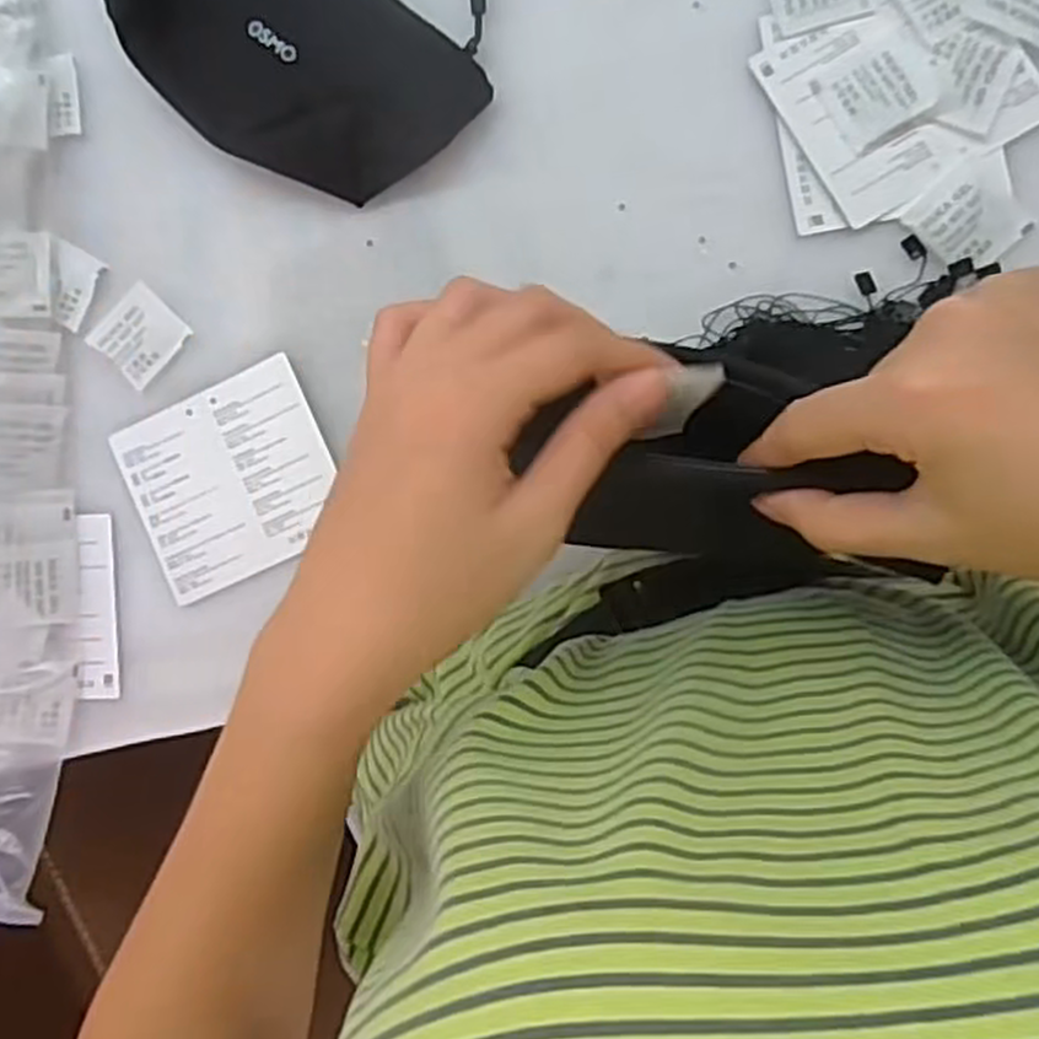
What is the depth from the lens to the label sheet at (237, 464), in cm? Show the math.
Edge pixels: (141, 524), (324, 440)
Real size across the line of sight ≈ 9.7 cm
Size in the image = √((324 − 141)² + (524 − 440)²) = 201 px
Focal length ≈ 960 px
Distance from the camera = focal length × real size ÷ size in the image = 960 × 9.7 ÷ 201 = 46.3 cm
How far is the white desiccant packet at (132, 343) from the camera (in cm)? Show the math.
Edge pixels: (170, 308), (114, 367)
Real size across the line of sight ≈ 3.9 cm
Size in the image = √((170 − 114)² + (367 − 308)²) = 81 px
Distance from the camera = focal length × real size ÷ size in the image = 960 × 3.9 ÷ 81 = 46.2 cm
